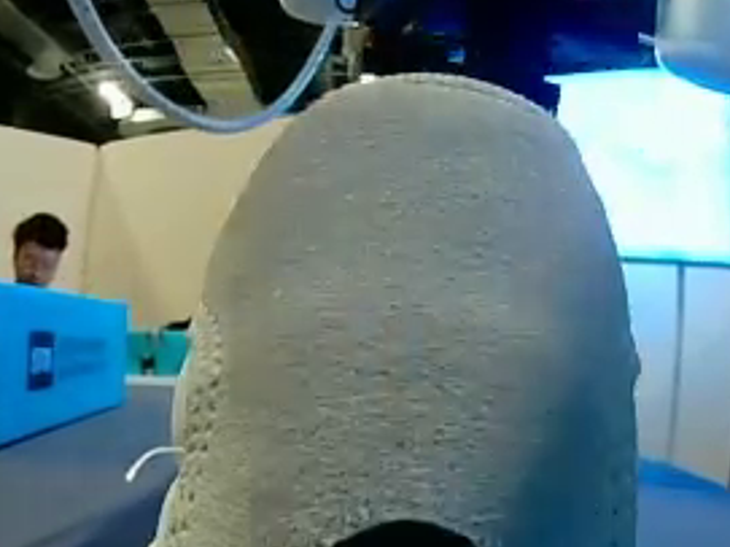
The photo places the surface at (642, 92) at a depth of 1.66 metres.
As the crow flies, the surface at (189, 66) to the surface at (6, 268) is 2.81 metres.
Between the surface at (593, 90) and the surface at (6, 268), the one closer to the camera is the surface at (593, 90).
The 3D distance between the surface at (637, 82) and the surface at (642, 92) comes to 0.04 metres.
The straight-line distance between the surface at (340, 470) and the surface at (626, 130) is 1.88 metres.
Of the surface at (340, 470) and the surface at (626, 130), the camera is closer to the surface at (340, 470).
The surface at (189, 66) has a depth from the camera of 4.57 metres.
